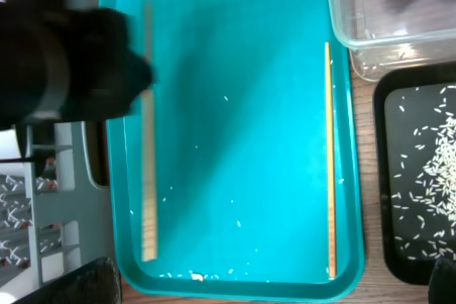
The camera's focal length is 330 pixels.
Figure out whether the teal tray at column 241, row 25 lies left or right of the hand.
left
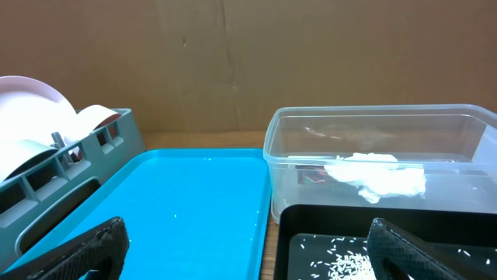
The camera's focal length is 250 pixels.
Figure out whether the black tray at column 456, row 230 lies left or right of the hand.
right
